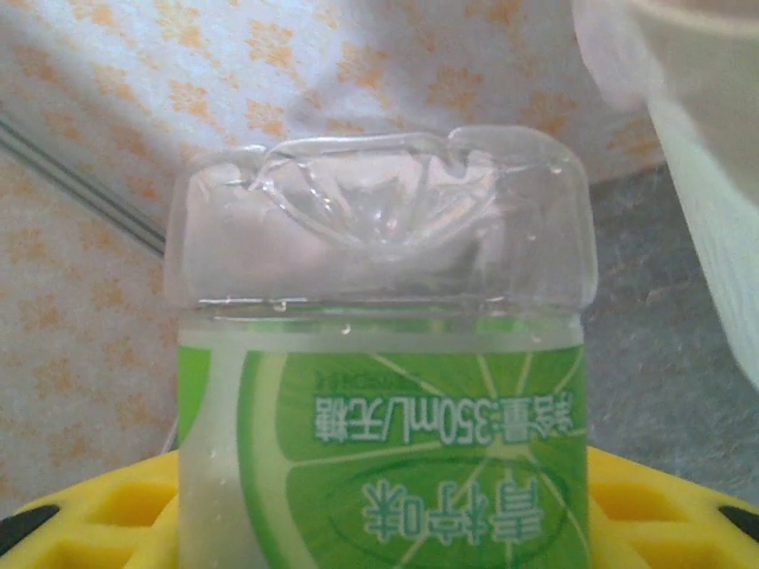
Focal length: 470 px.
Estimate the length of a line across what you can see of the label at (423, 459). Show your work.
Real size ≈ 4.5 cm
Edge pixels: (240, 461), (585, 458)
Apparent size = √((585 − 240)² + (461 − 458)²) = 345 px
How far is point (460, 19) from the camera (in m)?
0.40
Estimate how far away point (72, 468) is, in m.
0.65
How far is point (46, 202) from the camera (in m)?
0.67
